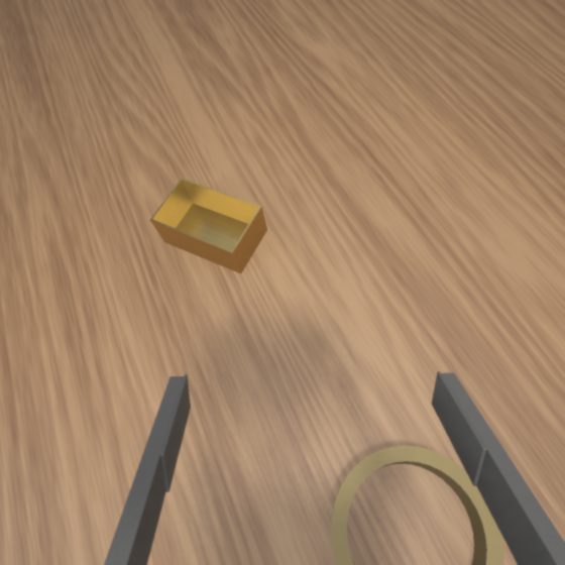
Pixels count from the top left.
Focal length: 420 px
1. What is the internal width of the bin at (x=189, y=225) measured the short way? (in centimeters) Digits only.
4.5
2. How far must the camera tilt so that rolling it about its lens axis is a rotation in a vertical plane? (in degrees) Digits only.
62
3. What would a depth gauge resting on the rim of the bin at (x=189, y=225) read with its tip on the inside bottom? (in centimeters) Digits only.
3.3
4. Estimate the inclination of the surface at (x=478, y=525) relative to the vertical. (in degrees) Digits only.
1
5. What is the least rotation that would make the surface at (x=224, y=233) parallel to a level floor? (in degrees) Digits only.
0
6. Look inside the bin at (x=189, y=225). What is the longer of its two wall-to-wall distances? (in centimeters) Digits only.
7.6
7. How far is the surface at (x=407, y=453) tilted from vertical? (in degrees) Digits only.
90
